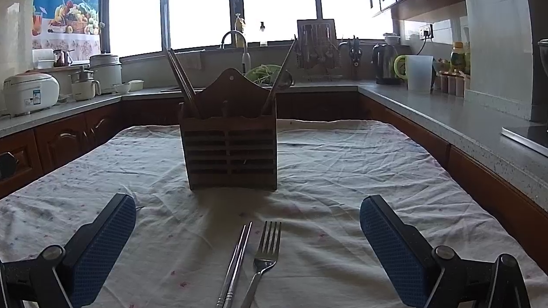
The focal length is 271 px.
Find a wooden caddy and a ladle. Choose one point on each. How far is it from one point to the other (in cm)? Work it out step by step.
Wooden caddy: at (230, 152), depth ≈ 40.3 cm
Ladle: at (274, 89), depth ≈ 41.9 cm
Gap across the image ≈ 11.7 cm
Depth gap = 41.9 - 40.3 = 1.6 cm
Straight-line distance = √(gap across the image² + depth gap²) = √(11.7² + 1.6²) = 11.8 cm
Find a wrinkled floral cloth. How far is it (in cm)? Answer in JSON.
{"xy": [327, 167], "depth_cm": 46.3}
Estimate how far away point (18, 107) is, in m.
1.041
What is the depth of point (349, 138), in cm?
61.2
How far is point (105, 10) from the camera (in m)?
2.250
